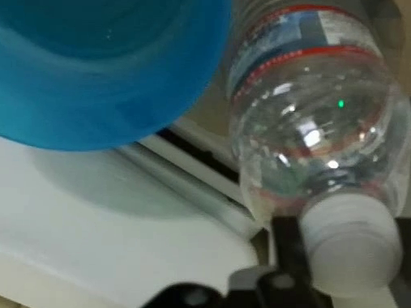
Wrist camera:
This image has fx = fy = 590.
Estimate the distance between the camera and the white cap at (351, 247). [mm]
153 mm
Estimate the distance between the camera and the point at (272, 44). [mm]
206 mm
Estimate the distance between the camera and the point at (300, 252). [mm]
142 mm
Estimate the distance between the camera and the point at (259, 178). [mm]
190 mm
Estimate the distance between the camera and the point at (146, 204). [mm]
392 mm
Estimate the distance between the camera and the point at (68, 218). [mm]
352 mm
Calculate the distance from the white cap at (351, 247) to the point at (272, 207). [mm]
37 mm
What depth would a depth sensor at the camera report for the point at (272, 207) (mm)?
185 mm
